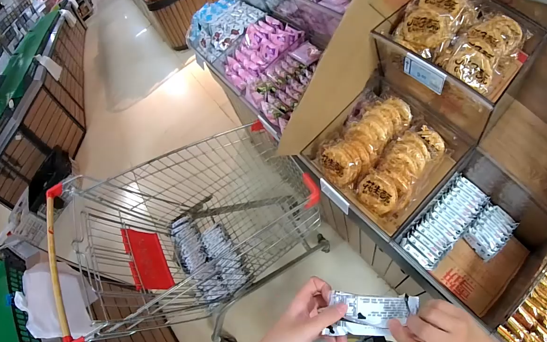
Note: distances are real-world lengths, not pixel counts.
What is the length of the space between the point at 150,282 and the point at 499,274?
97.2 centimetres

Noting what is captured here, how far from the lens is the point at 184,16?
228.1cm

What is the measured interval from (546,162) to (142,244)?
1.189 metres

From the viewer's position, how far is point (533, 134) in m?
0.494

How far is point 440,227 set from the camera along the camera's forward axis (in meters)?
0.585

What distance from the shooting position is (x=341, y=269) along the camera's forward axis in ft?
4.284

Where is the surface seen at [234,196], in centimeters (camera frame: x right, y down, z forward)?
(-15.6, 9.7, 112.8)

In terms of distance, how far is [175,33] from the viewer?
242.9cm

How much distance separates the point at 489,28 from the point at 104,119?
2.812 metres

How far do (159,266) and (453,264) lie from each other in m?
0.869

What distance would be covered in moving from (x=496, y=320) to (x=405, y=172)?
398 millimetres

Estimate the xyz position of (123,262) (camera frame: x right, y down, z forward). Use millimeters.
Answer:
(-468, 260, 760)

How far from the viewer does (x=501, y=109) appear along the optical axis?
554 mm

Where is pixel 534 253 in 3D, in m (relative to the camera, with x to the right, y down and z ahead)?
(0.644, 0.212, 0.484)

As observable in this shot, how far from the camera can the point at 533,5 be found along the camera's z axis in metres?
0.387

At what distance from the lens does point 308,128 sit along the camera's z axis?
659mm

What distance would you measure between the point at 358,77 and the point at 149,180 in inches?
28.45

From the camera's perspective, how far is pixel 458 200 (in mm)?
598
